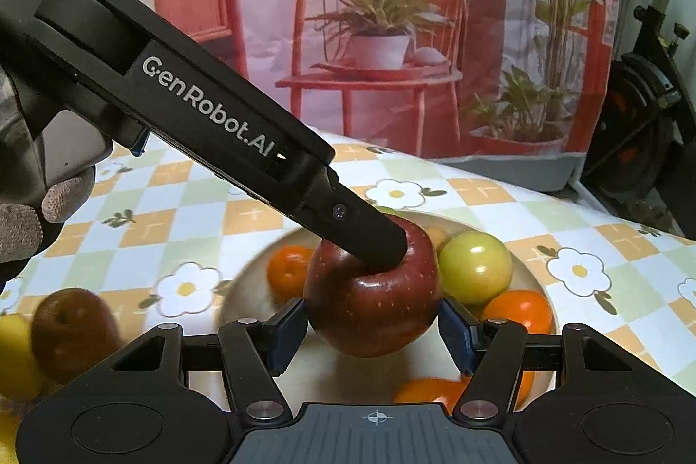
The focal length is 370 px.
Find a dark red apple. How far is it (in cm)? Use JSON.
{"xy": [366, 311], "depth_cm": 11.9}
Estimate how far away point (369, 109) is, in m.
0.884
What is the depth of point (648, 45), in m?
0.773
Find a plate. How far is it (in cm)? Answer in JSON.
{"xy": [320, 375], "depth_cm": 18.7}
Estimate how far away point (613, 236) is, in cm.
28.7
